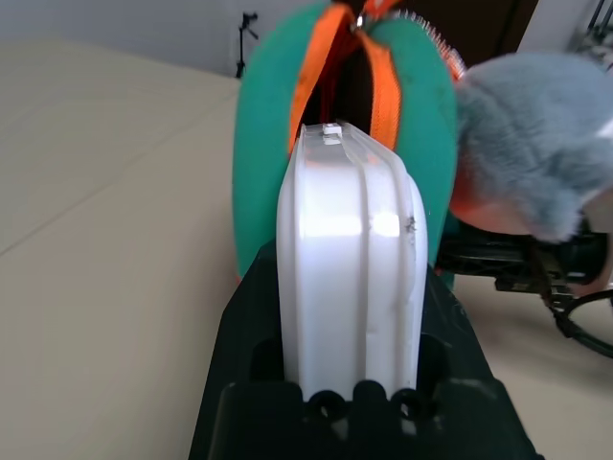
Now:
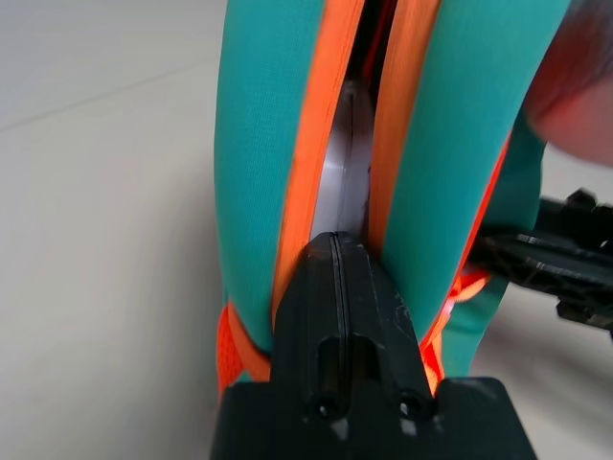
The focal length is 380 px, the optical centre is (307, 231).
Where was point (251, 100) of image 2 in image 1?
[254, 230]
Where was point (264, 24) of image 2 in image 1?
[254, 191]
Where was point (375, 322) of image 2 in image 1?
on the gripper
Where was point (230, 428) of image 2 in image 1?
on the gripper
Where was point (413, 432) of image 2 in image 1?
on the gripper
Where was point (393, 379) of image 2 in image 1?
on the gripper
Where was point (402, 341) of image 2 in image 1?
on the gripper
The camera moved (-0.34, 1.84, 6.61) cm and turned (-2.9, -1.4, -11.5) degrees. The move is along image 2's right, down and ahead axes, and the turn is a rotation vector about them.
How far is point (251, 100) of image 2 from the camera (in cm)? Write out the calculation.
Same point in image 1: (254, 230)
Lens distortion: small
Corrected for the turn = (254, 230) rotated by (2.9, 1.4, 11.5) degrees = (266, 201)
Shift in y = 201 - 100 = 101 px
Pixels from centre = 201 - 231 = -30 px
Depth = (focal length * move down - pixels from centre * move ahead) / shift = (380 * 1.84 - (-30) * 6.61) / 101 = (699.2 - (-198.3)) / 101 = 897.5 / 101 = 8.9 cm
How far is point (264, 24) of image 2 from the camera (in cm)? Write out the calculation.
Same point in image 1: (254, 191)
Lens distortion: small
Corrected for the turn = (254, 191) rotated by (2.9, 1.4, 11.5) degrees = (274, 163)
Shift in y = 163 - 24 = 139 px
Pixels from centre = 163 - 231 = -68 px
Depth = (focal length * move down - pixels from centre * move ahead) / shift = (380 * 1.84 - (-68) * 6.61) / 139 = (699.2 - (-449.48)) / 139 = 1148.68 / 139 = 8.3 cm
